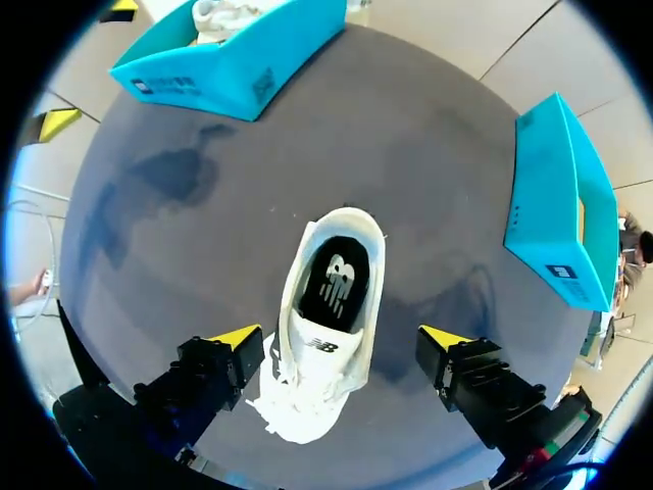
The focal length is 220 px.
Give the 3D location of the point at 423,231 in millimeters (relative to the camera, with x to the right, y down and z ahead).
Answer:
(105, -25, 255)

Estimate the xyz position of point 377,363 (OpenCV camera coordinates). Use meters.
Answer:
(0.047, 0.146, 0.250)

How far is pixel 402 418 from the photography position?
9.91 inches

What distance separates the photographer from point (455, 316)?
258 mm

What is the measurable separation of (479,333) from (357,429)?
23.8 centimetres

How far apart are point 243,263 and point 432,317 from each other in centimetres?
24.8

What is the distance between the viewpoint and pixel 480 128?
26.7 cm

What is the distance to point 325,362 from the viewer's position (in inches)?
5.77

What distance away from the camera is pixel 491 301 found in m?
0.263

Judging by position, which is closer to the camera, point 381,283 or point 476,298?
point 381,283

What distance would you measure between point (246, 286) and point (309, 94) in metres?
0.276

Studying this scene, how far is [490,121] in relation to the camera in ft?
0.885

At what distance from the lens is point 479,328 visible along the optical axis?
261mm

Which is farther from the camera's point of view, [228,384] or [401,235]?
[401,235]

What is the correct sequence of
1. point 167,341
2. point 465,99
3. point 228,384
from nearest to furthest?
1. point 228,384
2. point 167,341
3. point 465,99

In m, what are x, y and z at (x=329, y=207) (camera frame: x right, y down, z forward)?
(-0.013, -0.051, 0.247)

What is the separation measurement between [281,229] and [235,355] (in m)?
0.187

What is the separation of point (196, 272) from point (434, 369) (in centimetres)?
27.8

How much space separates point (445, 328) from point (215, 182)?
364 millimetres

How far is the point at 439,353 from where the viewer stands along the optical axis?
0.077 metres

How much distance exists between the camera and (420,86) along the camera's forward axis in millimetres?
260

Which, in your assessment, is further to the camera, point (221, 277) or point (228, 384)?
point (221, 277)

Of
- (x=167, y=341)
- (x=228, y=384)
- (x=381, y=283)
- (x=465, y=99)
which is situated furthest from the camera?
(x=465, y=99)
